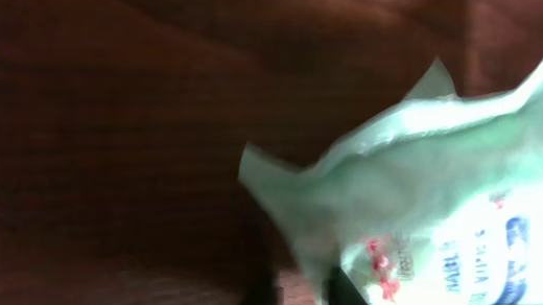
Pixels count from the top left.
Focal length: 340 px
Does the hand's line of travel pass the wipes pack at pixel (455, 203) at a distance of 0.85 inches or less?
no
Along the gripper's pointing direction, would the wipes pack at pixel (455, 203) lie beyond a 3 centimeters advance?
no
